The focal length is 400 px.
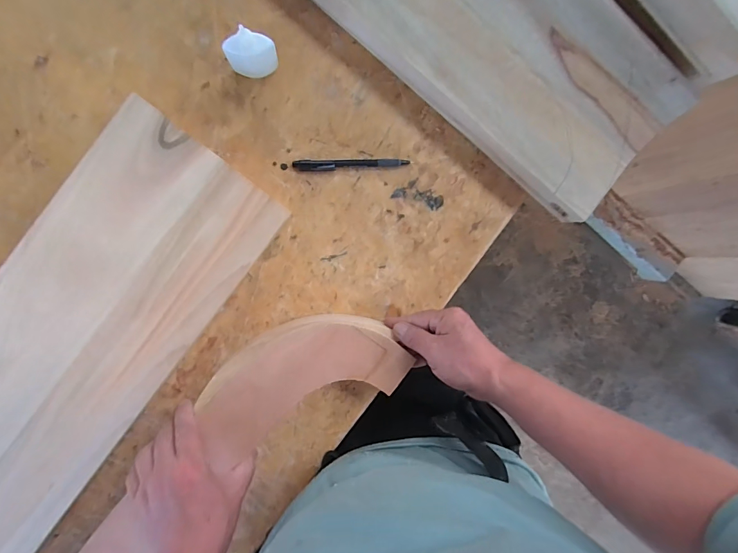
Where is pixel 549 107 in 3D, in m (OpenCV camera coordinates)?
(0.210, -0.196, 0.461)

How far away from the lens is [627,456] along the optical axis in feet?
1.019

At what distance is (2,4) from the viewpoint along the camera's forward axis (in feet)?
1.335

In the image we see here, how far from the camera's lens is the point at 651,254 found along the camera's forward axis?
1335 millimetres

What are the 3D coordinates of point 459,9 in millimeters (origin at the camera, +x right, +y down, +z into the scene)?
(98, -287, 428)

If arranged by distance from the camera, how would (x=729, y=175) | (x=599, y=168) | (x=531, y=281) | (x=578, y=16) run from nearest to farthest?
(x=578, y=16)
(x=599, y=168)
(x=729, y=175)
(x=531, y=281)

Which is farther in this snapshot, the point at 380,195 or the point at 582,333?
the point at 582,333

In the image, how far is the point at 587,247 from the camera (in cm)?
138.4

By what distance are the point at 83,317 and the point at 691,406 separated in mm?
1968

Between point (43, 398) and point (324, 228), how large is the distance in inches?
13.76

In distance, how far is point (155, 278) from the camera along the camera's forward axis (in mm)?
413

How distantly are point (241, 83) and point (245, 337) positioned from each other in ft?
0.956

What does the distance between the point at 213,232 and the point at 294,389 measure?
0.619 ft

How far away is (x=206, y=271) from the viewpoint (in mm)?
423

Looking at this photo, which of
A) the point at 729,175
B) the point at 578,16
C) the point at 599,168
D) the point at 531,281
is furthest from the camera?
the point at 531,281

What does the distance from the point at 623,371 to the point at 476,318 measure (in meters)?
0.593

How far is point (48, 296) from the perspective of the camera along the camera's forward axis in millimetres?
387

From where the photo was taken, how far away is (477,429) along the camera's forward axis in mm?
478

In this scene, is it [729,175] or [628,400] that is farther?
[628,400]

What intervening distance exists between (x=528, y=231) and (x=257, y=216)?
3.745 ft

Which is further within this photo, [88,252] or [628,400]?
[628,400]

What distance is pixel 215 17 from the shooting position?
1.448ft

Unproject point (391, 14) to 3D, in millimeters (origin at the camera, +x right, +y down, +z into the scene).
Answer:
(24, -277, 420)
